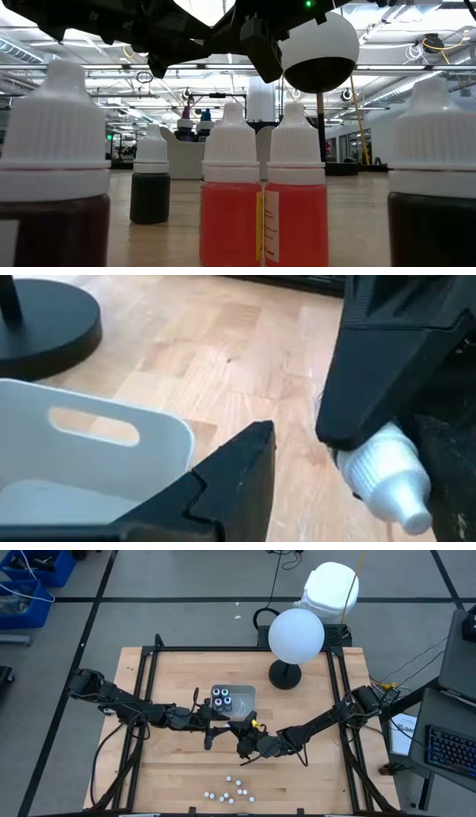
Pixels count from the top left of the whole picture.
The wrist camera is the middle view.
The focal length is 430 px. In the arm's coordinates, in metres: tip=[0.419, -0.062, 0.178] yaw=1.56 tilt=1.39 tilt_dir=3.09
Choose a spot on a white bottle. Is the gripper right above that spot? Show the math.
White bottle: at (385, 478)
Going straight down, the gripper lands at: (339, 429)
Error right in the picture ≈ 0.008 m
Error up in the picture ≈ -0.019 m
Picture right, in the arm's axes = (cos(yaw), sin(yaw)) = (cos(1.56), sin(1.56)) = (0.011, 1.000)
Picture up, in the arm's axes = (-sin(yaw), cos(yaw)) = (-1.000, 0.011)
Move = error right × picture right + error up × picture up = 0.008 × (0.011, 1.000) + (-0.019) × (-1.000, 0.011) = (0.019, 0.008) m
New position = tip + move = (0.419, -0.062) + (0.019, 0.008) = (0.438, -0.054) m
Length of the move = √(0.019² + 0.008²) = 0.021 m
Lined up (within 0.02 m)? 0.021 ≥ 0.02, so no
